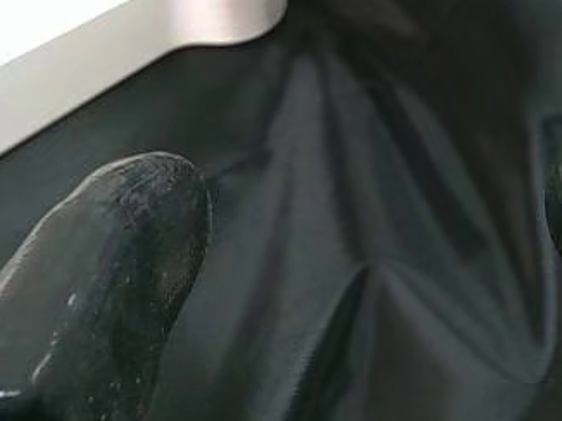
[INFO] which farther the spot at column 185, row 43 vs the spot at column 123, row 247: the spot at column 185, row 43
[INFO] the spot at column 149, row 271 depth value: 77 mm
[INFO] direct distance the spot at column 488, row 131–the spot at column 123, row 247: 174 mm
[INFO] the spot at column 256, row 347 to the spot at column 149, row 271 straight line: 107 mm
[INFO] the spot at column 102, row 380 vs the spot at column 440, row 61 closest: the spot at column 102, row 380
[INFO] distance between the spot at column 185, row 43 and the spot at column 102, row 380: 196 mm
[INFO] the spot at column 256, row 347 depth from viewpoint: 180 mm
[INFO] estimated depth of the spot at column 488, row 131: 222 mm
